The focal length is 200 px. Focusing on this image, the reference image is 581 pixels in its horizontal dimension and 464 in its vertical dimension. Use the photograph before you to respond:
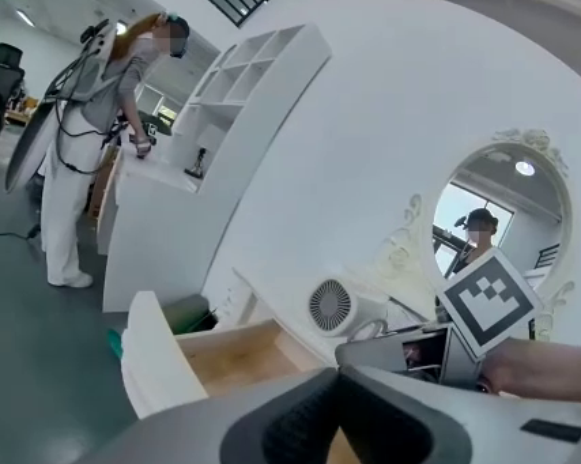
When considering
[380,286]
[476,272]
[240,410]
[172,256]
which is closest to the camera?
[240,410]

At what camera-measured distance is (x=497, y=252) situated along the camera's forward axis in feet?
0.355

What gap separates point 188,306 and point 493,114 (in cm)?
172.2

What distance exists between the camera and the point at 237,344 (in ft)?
1.106

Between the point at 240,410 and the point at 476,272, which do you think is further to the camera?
the point at 476,272

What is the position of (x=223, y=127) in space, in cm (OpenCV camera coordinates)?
(-48.1, -73.5, 140.8)

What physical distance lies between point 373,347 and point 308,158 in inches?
37.02

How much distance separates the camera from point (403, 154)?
68.7 cm

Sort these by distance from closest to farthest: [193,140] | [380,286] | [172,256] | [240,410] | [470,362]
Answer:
1. [240,410]
2. [470,362]
3. [380,286]
4. [172,256]
5. [193,140]

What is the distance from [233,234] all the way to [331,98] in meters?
0.908

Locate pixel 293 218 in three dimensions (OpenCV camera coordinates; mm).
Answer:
(11, -62, 944)

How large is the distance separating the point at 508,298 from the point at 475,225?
614mm

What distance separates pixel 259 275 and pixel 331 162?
0.641 metres

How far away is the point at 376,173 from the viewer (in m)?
0.739

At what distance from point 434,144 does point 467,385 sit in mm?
792

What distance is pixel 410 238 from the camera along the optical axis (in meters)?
0.604

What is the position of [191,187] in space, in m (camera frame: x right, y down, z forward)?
(-0.531, -0.244, 1.091)

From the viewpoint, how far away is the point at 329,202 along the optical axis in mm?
840

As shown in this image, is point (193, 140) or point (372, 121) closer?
point (372, 121)

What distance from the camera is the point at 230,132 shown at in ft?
3.349

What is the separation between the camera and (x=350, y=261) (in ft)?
2.375

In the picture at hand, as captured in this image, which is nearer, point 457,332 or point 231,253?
point 457,332

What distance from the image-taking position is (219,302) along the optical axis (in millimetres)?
1162
